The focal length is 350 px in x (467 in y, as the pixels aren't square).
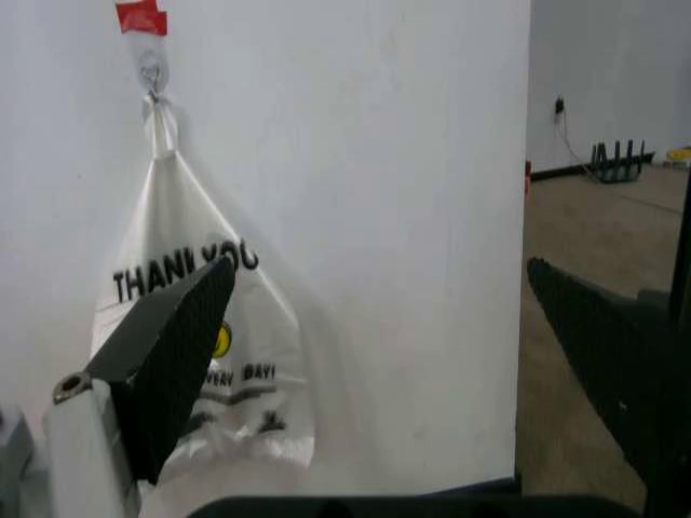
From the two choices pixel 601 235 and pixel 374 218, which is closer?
pixel 374 218

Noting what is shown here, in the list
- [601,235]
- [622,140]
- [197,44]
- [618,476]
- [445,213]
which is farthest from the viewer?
[622,140]

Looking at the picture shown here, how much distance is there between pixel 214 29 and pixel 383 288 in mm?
355

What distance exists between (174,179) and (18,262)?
0.810 feet

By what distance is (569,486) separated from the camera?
2.252 ft

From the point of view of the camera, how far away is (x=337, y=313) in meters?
0.546

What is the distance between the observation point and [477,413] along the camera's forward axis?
61.3cm

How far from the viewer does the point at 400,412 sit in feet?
1.959

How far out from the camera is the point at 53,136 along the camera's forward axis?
45.8 cm

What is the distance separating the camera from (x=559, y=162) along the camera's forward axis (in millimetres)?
2554

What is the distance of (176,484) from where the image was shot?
59.1 cm

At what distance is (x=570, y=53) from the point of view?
240.8 cm

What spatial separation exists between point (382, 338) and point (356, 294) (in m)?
0.072

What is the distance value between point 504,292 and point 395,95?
11.55 inches

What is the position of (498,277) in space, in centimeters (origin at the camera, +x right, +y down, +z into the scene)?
(24.7, 1.8, 55.7)

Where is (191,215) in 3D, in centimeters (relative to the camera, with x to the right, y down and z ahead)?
(-21.0, -4.9, 48.3)

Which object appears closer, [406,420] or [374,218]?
[374,218]

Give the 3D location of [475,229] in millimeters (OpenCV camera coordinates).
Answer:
(202, -38, 536)

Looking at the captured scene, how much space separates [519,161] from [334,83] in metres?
0.287

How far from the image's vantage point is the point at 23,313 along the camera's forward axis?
509 mm

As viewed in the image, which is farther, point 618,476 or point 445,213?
point 618,476

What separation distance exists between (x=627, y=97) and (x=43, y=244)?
10.729 feet

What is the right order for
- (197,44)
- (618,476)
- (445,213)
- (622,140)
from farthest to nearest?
(622,140) → (618,476) → (445,213) → (197,44)
